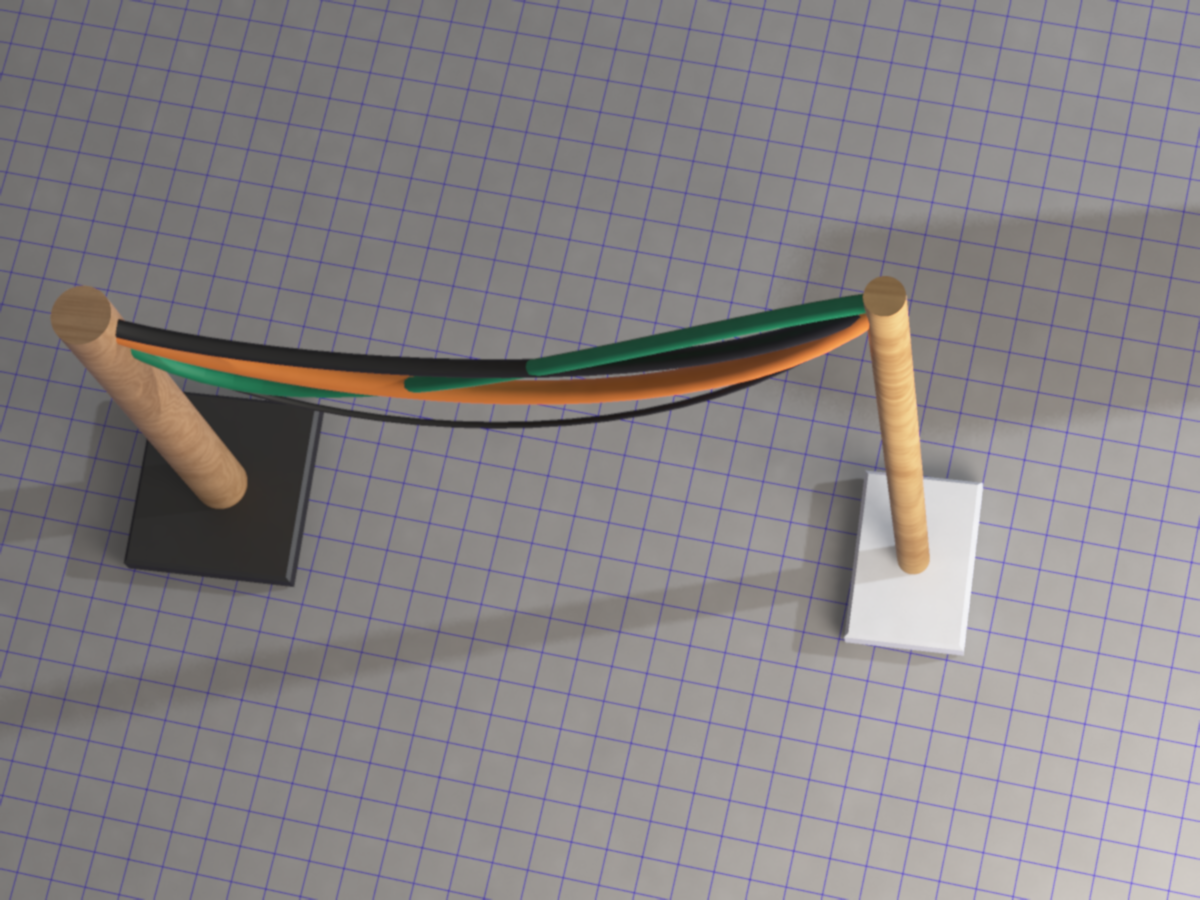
Prompt: Need depth of the spot at pixel <832, 356> from the camera. I need it in m. Format: JSON
Response: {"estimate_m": 1.7}

Prompt: Need depth of the spot at pixel <423, 746> from the camera. I need it in m. Format: JSON
Response: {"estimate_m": 1.7}

Prompt: Need depth of the spot at pixel <176, 310> from the camera. I need it in m. Format: JSON
Response: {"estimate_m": 1.8}

Prompt: Need depth of the spot at pixel <41, 199> from the camera. I need it in m. Format: JSON
Response: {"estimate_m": 1.8}

Prompt: Need depth of the spot at pixel <553, 397> from the camera. I need it in m. Format: JSON
Response: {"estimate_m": 1.5}

Prompt: Need depth of the spot at pixel <195, 513> from the camera. I need it in m. Format: JSON
Response: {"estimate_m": 1.7}

